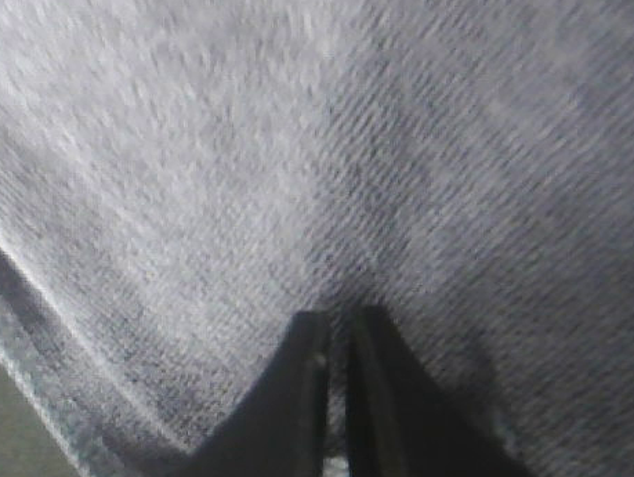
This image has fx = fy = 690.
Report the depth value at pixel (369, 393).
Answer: 9 cm
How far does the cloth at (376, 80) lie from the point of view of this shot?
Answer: 12 cm
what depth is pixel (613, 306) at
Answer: 12 cm
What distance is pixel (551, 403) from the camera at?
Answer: 12 cm
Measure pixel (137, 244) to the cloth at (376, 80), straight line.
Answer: 6 cm
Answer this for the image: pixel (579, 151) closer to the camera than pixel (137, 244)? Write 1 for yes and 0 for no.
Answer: 1
